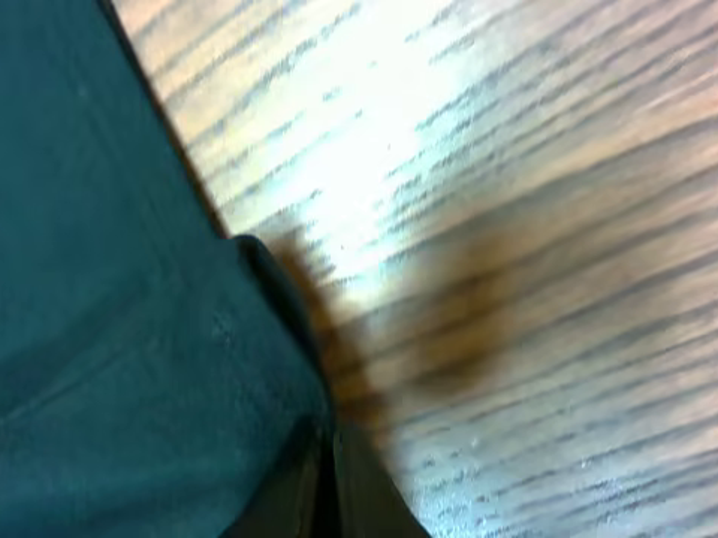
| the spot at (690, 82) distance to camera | 0.101 metres |
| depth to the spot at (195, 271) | 0.123 metres |
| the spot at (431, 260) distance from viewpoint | 0.114 metres |
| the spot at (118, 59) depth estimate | 0.118 metres |
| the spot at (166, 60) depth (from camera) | 0.118 metres |
